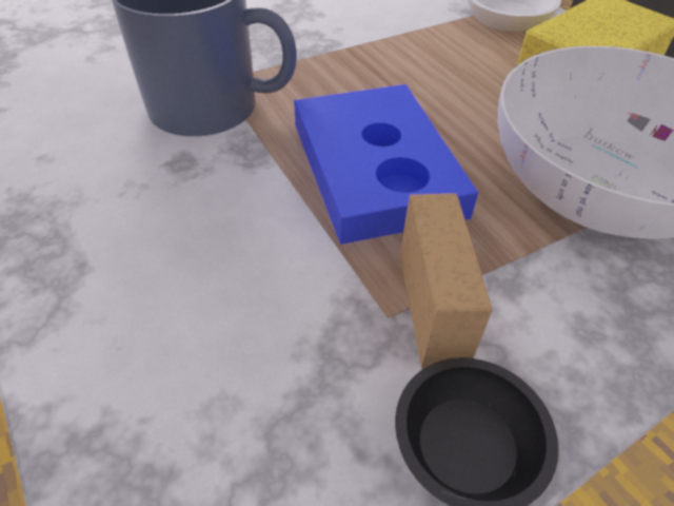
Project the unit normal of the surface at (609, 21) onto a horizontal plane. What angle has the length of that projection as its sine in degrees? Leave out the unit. 0
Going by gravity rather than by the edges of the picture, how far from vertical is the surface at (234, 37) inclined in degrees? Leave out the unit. 0
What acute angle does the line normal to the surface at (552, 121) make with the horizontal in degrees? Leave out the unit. 47
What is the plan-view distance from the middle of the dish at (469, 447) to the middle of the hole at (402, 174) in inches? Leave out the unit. 6
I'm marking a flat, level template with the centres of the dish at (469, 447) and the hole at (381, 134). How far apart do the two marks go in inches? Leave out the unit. 8
